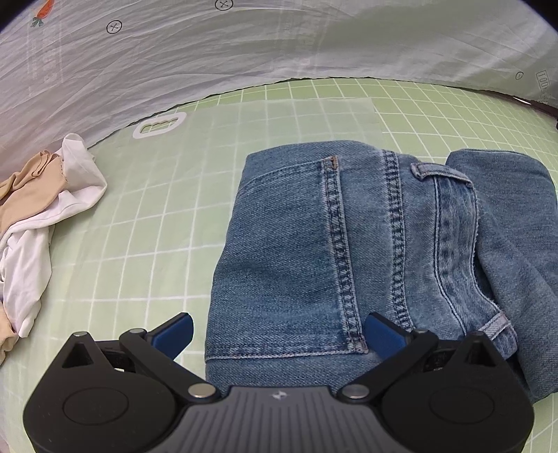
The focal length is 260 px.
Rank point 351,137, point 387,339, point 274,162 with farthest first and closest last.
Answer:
point 351,137, point 274,162, point 387,339

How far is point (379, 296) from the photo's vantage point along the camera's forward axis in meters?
0.159

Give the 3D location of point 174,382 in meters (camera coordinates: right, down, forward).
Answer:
(-0.029, 0.036, 0.063)

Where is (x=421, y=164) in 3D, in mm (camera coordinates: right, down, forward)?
(99, -61, 154)

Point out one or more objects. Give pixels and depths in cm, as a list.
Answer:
- green gridded mat (157, 227): 24.8 cm
- translucent plastic bag (262, 115): 31.9 cm

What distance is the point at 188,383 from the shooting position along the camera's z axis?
6.3 centimetres

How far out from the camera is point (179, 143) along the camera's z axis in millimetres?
312

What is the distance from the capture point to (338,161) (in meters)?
0.165

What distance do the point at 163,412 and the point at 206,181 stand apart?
254 millimetres

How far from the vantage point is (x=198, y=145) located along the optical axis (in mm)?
303

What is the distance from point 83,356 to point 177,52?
459 mm

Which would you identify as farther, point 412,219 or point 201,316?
point 201,316

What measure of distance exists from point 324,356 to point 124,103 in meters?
0.501

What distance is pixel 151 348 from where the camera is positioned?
0.079 m

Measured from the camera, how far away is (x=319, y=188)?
6.42 inches

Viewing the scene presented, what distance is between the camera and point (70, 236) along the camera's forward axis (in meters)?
0.264

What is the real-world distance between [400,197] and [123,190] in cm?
31.0

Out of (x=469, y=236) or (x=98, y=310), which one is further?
(x=98, y=310)
